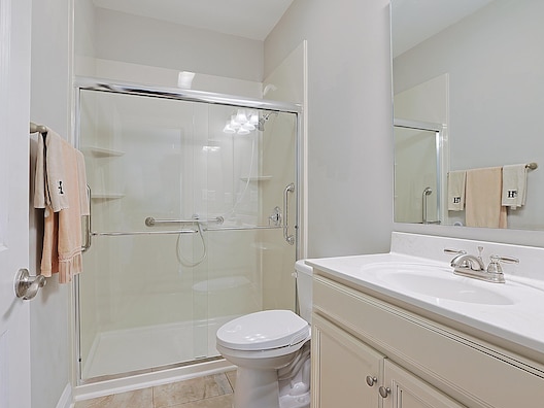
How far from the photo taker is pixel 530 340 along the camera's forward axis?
54 centimetres

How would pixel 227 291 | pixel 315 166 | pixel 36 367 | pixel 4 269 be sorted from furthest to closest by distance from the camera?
pixel 227 291 → pixel 315 166 → pixel 36 367 → pixel 4 269

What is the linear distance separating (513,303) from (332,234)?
111cm

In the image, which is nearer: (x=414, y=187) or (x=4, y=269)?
(x=4, y=269)

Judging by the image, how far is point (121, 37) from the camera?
2.40 m

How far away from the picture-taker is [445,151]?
1.23 m

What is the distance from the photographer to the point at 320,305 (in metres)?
1.13

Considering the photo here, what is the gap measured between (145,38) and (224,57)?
2.25ft

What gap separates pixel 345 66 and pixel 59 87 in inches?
59.4

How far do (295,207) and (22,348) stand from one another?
1.76 metres

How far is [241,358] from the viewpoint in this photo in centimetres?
140

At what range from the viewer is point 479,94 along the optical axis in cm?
111

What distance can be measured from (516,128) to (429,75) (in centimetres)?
44

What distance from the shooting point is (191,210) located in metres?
2.26

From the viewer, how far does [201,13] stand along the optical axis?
244cm

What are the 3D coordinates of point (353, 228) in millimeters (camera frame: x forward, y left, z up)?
(1666, -443, -133)

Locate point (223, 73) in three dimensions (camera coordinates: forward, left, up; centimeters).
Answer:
(278, 46, 122)

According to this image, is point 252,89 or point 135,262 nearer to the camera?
point 135,262

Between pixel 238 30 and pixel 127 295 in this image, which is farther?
pixel 238 30

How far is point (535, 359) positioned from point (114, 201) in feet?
7.30

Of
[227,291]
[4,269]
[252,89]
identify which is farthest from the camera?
[252,89]

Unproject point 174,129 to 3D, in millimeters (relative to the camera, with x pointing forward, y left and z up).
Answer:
(2232, 742, 564)

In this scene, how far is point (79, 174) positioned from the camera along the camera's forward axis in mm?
1427
